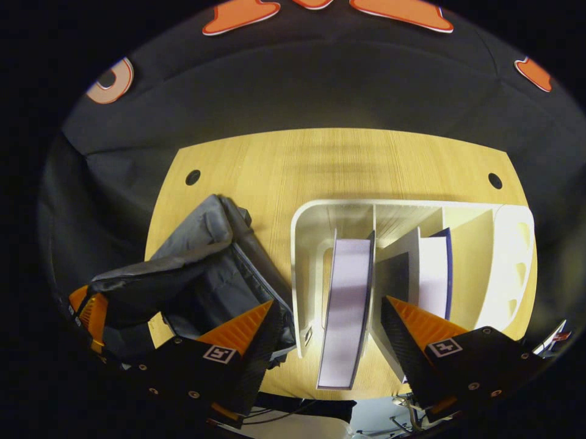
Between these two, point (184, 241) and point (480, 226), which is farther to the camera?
point (184, 241)

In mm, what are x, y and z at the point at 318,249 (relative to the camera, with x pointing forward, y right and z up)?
(351, 47, -61)

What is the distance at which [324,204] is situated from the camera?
19.0 cm

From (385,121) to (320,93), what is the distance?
0.612ft

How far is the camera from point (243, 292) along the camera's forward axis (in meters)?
0.34

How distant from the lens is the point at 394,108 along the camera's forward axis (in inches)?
13.44

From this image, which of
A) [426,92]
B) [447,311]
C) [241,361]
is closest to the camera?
[241,361]

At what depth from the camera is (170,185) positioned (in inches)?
20.55

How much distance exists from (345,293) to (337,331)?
34 mm

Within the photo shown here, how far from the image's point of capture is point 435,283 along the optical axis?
11.2 cm

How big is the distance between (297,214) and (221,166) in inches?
15.81

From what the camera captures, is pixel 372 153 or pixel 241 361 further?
pixel 372 153

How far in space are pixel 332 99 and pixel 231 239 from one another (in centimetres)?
39.7

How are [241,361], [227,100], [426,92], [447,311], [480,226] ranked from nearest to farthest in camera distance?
[241,361] < [447,311] < [480,226] < [426,92] < [227,100]

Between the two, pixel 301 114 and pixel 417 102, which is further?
pixel 301 114

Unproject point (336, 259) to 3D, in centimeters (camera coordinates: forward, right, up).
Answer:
(14.0, 3.1, -3.4)

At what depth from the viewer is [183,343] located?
0.227ft

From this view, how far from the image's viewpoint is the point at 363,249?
13.7 cm

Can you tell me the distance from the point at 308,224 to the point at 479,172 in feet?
1.68

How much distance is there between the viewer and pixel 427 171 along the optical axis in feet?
1.21

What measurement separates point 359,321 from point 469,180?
1.623 ft

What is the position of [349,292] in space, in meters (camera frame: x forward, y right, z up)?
(0.127, 0.039, -0.060)

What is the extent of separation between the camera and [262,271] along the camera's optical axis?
0.35 metres
